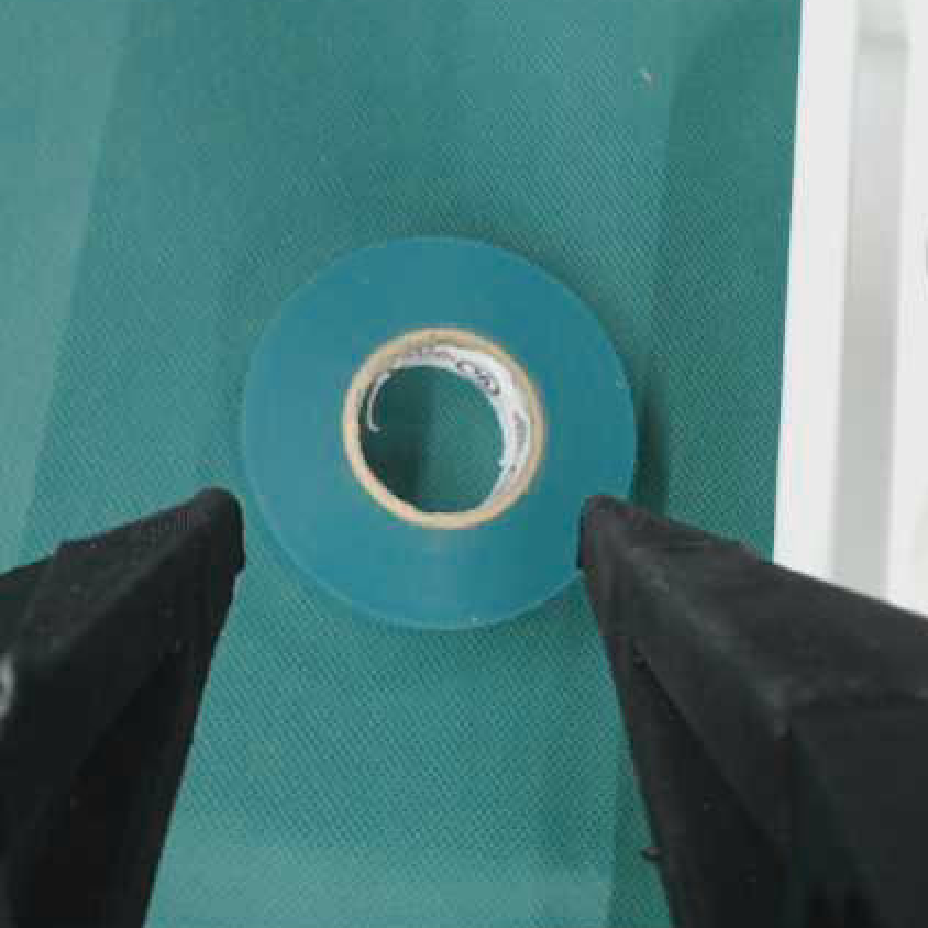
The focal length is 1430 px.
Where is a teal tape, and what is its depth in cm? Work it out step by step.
Pixel: (405, 570)
Edges: (334, 592), (535, 266)
Apparent size = √((535 - 334)² + (592 - 266)²) = 383 px
Real size ≈ 7.1 cm
Distance = focal length × real size / apparent size = 1430 × 7.1 / 383 = 26.5 cm
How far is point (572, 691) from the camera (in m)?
0.272
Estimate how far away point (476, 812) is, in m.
0.265
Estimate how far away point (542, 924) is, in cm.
26.4
